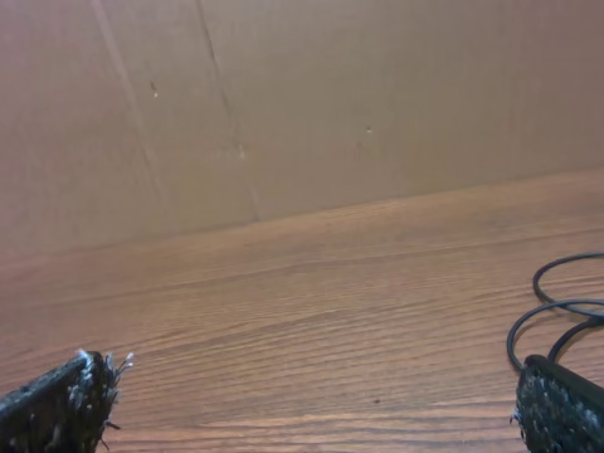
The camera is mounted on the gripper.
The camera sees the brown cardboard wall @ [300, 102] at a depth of 22.7 inches.
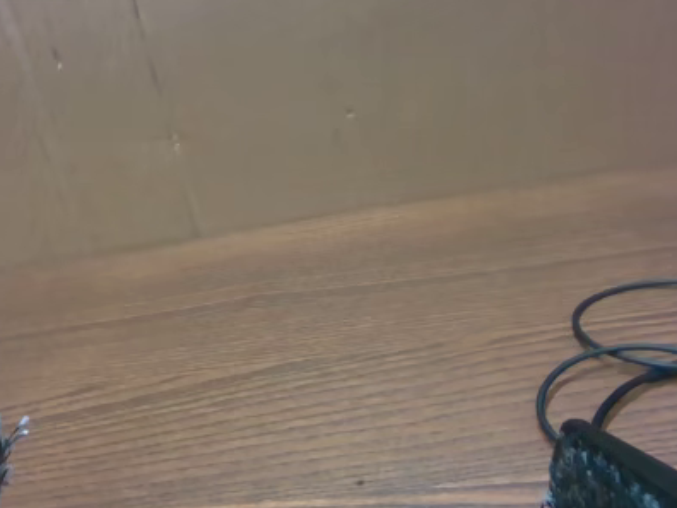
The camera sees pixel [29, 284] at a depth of 23.7 inches.
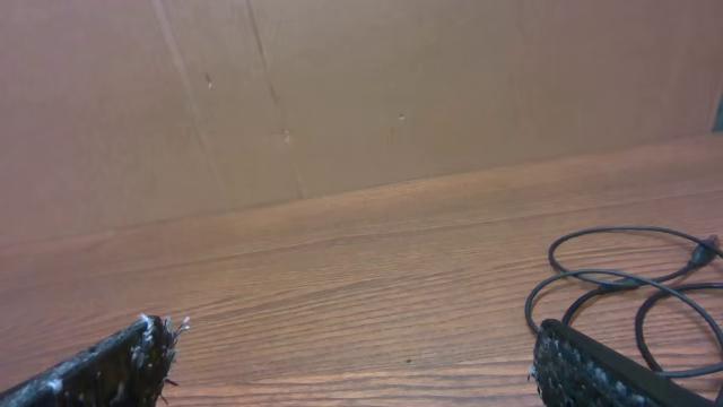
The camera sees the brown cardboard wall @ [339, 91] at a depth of 22.7 inches.
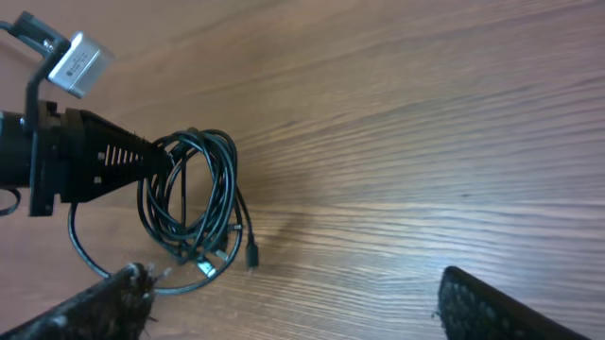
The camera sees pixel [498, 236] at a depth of 10.6 inches.
